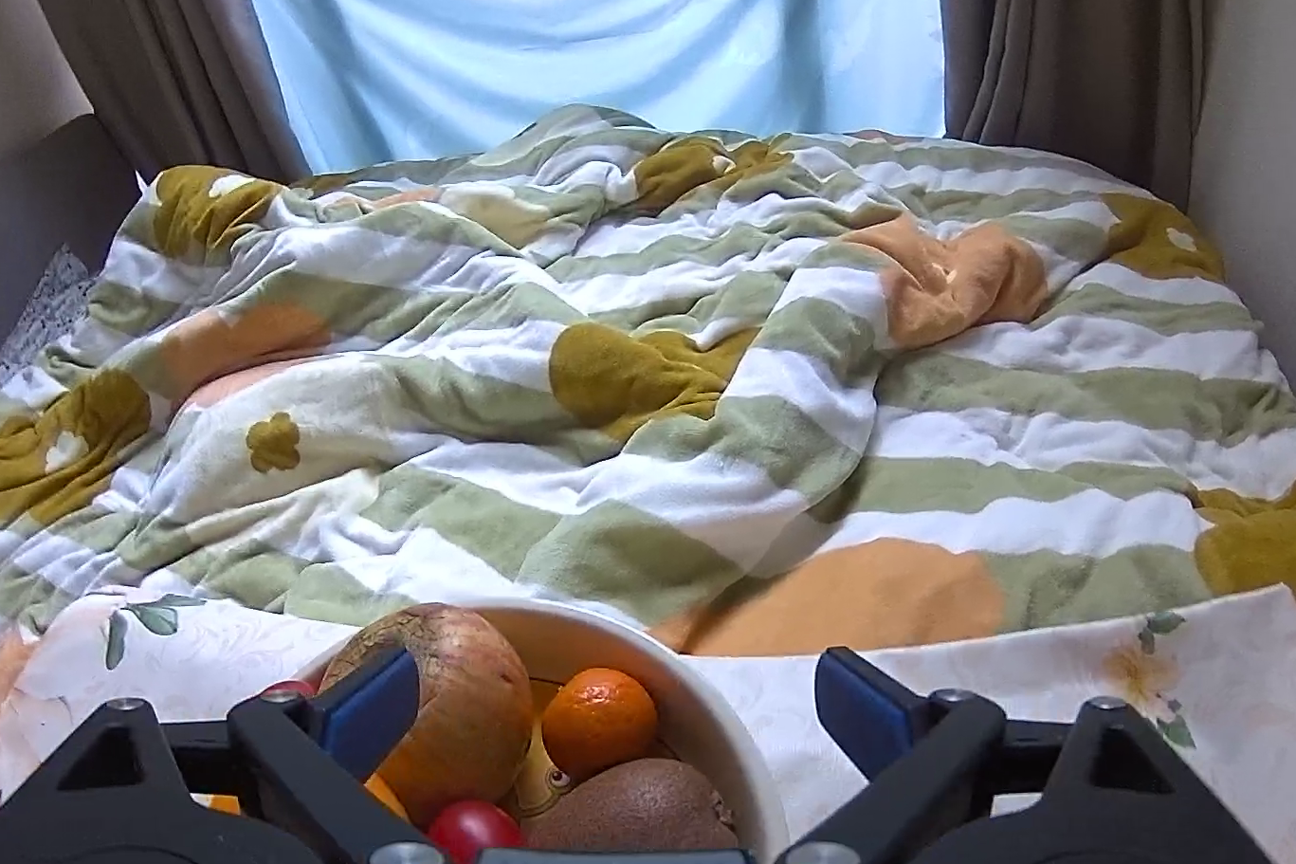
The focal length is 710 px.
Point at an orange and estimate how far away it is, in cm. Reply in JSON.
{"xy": [599, 721], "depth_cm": 20.6}
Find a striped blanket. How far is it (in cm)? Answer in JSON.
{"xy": [725, 392], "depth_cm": 54.2}
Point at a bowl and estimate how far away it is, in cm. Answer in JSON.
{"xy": [556, 640], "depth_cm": 24.1}
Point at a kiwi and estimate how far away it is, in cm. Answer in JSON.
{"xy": [651, 802], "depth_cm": 17.8}
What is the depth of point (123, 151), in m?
1.179
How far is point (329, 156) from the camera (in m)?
1.369
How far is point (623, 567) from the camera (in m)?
0.448
